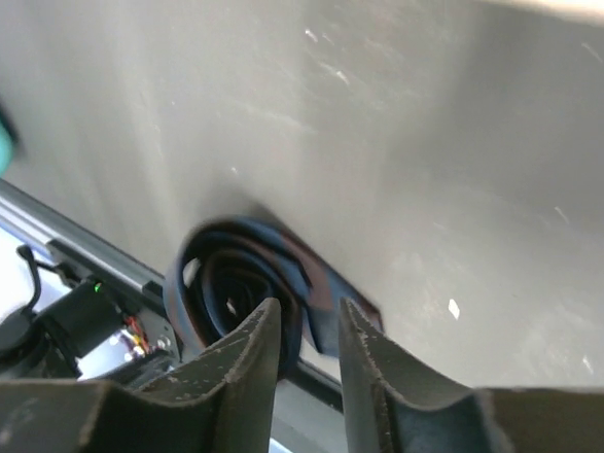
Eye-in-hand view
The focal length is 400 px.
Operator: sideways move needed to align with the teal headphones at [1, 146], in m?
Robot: 0.272m left
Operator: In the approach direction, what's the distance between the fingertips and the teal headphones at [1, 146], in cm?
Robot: 21.4cm
